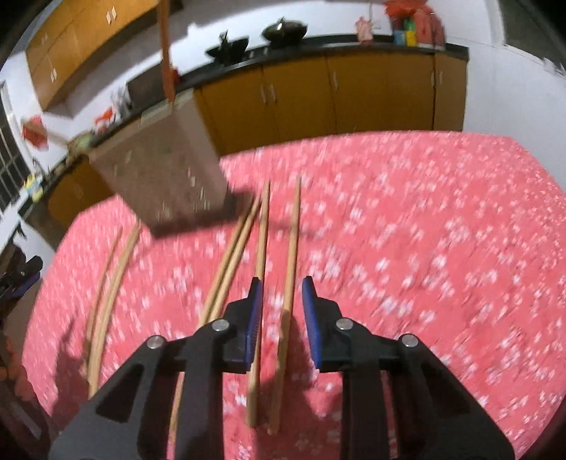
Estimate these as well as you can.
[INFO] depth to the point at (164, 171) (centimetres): 19.2
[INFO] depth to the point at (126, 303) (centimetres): 19.8
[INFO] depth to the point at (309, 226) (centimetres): 21.7
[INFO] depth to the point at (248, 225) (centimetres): 23.0
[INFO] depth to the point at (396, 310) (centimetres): 14.0
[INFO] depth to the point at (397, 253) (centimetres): 17.2
